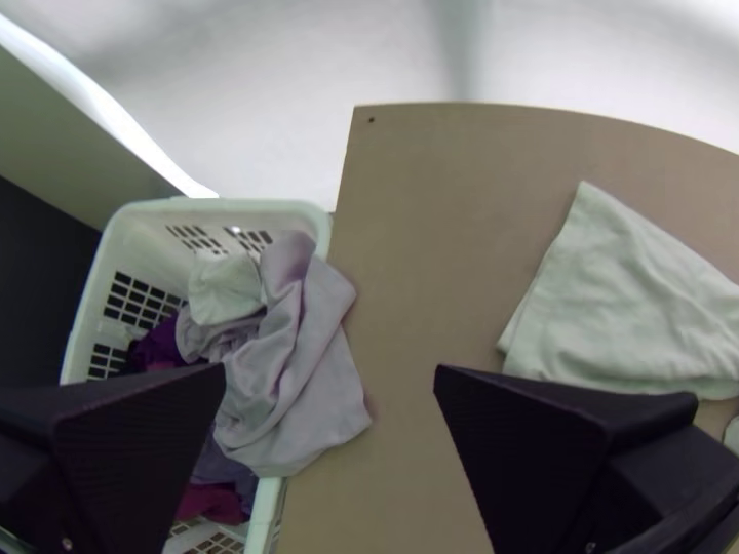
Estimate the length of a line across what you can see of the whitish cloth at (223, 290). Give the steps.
True size: about 9.0 cm
Opposite edges: (221, 259), (226, 321)
Apparent size = sqrt((226 - 221)^2 + (321 - 259)^2) = 62 px
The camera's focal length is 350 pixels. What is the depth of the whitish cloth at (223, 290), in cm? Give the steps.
Depth = focal length * true size / apparent size = 350 * 9.0 / 62 = 50.8 cm
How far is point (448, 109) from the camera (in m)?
0.343
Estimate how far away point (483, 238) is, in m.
0.291
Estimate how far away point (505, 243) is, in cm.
28.3
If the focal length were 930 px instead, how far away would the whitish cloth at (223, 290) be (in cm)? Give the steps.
Depth = focal length * true size / apparent size = 930 * 9.0 / 62 = 135.0 cm
